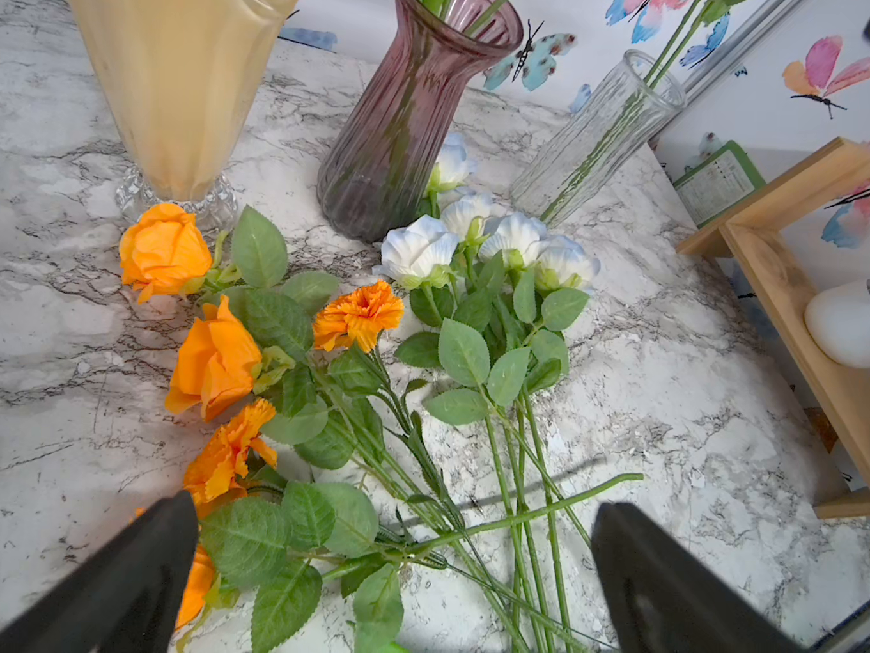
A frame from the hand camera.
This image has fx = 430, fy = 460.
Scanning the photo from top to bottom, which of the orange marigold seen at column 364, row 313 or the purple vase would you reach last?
the orange marigold
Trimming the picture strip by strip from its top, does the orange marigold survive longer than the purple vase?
yes
